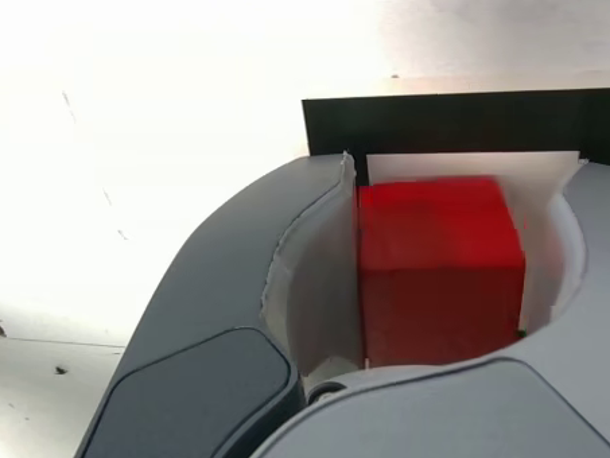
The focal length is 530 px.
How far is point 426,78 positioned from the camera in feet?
0.47

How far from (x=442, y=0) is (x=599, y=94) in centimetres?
4.9

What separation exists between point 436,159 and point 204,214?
3.28 inches

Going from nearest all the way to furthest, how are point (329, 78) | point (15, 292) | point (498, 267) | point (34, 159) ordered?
point (498, 267) → point (329, 78) → point (34, 159) → point (15, 292)

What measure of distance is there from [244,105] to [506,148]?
0.08m

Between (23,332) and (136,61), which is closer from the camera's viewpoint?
(136,61)

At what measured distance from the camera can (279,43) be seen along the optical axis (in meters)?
0.15

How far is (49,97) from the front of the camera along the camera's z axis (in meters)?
0.18

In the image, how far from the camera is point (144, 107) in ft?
0.56

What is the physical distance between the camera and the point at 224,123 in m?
0.17

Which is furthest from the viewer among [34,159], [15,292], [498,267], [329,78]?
[15,292]

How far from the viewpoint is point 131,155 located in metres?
0.18

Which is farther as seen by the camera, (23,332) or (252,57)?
(23,332)

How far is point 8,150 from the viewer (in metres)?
0.19

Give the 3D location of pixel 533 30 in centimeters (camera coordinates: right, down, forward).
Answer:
(5.8, -5.1, 12.8)

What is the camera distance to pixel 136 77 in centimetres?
16.4

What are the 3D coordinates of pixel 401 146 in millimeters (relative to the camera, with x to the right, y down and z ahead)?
(29, -25, 155)

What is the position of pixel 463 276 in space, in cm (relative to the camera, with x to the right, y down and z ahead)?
(3.7, 1.1, 12.0)

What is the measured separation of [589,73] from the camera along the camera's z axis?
0.13 metres

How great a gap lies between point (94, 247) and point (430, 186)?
13.2cm

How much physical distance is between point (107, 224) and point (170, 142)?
1.90 inches

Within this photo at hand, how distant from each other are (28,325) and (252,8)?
0.18 meters
